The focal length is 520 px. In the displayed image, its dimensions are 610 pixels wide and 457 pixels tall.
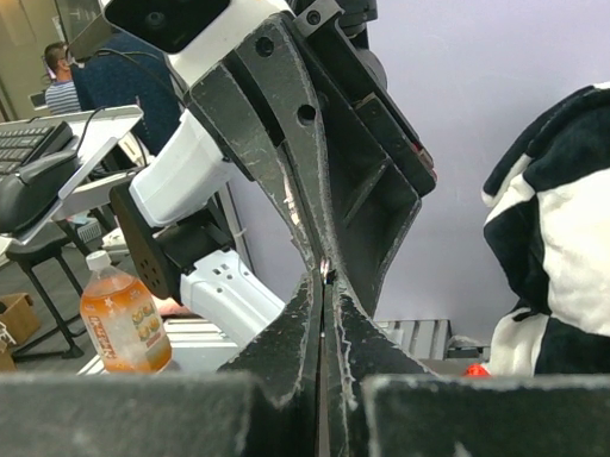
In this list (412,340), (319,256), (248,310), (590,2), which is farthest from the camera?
(412,340)

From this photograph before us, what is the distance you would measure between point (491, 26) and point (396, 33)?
11.0 cm

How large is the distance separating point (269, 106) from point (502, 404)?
0.177m

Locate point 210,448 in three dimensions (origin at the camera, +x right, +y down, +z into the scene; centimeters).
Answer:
(-0.6, 1.3, 3.1)

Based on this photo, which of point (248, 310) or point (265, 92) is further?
point (248, 310)

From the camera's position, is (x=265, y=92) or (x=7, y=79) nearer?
(x=265, y=92)

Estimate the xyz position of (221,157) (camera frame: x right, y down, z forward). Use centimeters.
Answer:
(-6.3, -5.4, 39.3)

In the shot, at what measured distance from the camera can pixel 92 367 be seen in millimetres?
853

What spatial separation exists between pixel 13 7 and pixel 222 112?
16.864 ft

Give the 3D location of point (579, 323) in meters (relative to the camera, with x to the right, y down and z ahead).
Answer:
(0.271, 0.093, 0.493)

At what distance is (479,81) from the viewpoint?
1.977 ft

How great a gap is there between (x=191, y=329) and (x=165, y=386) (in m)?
0.905

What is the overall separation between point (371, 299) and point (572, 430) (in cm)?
15.2

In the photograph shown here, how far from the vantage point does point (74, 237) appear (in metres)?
2.479

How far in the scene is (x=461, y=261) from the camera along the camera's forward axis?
70.5 centimetres

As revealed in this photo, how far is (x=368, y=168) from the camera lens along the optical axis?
216mm

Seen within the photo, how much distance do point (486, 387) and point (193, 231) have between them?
516 mm

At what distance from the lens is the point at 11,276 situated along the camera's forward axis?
3.607 meters

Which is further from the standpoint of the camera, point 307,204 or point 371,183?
point 371,183

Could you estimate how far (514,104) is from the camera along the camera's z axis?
1.966ft

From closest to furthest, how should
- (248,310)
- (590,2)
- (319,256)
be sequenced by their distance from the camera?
(319,256), (248,310), (590,2)

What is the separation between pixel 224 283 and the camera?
0.505m

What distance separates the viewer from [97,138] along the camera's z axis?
534 millimetres
